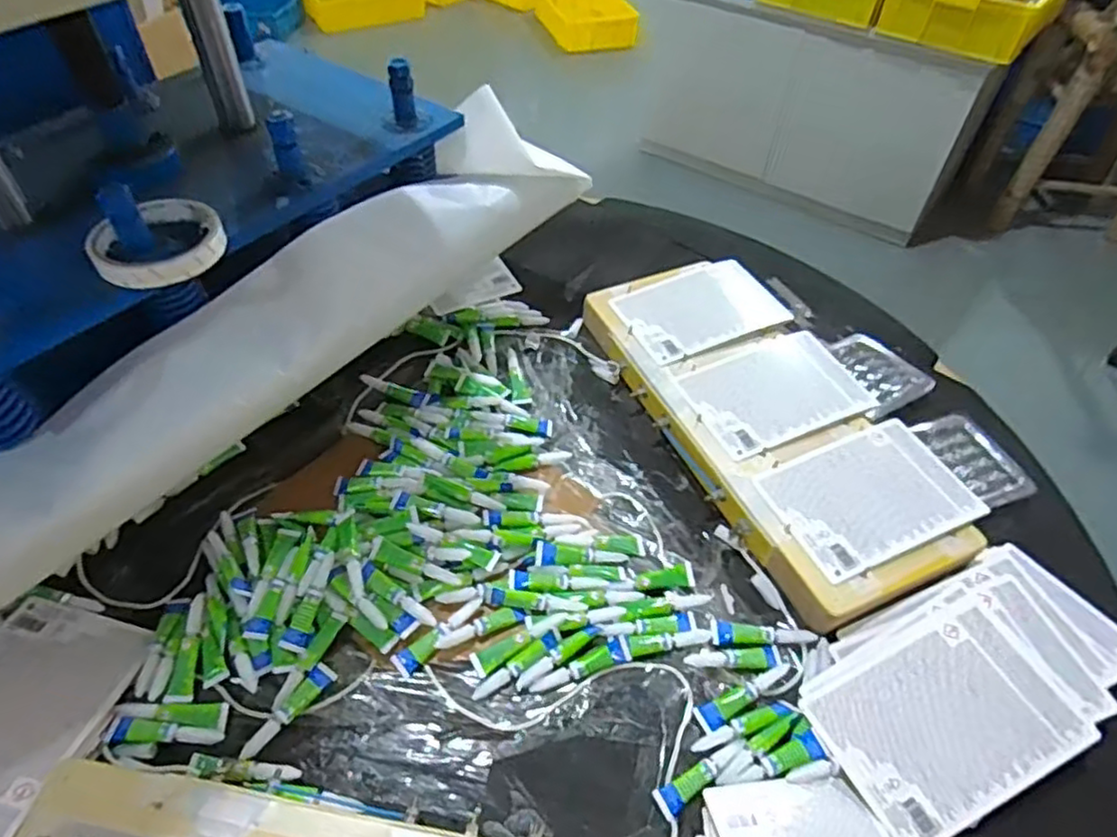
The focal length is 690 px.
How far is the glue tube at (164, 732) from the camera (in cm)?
50.2
